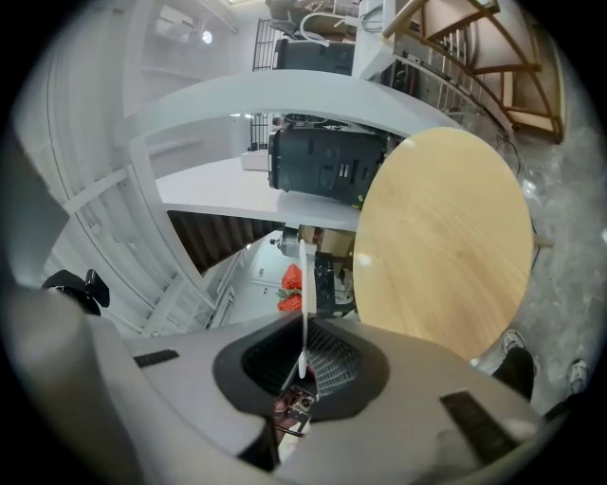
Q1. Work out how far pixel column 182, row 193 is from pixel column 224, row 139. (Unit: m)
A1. about 4.94 m

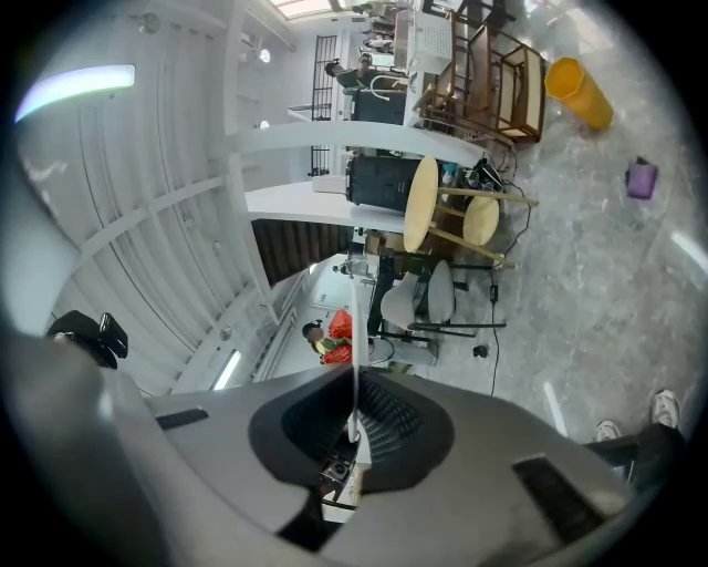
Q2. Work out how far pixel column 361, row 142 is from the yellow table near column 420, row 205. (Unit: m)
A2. about 0.85 m

